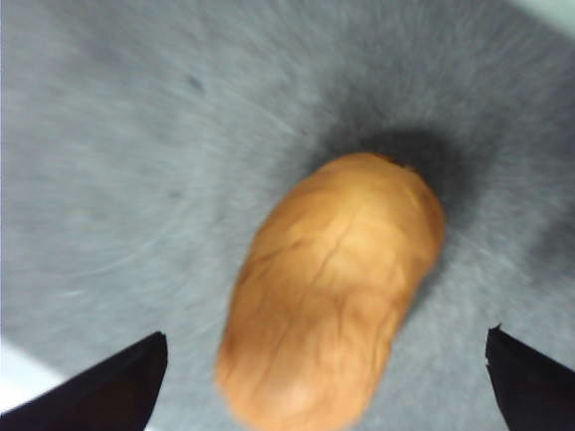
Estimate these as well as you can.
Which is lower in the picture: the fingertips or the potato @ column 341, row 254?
the fingertips
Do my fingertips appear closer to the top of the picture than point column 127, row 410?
yes
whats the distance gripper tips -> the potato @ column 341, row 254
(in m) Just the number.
0.029
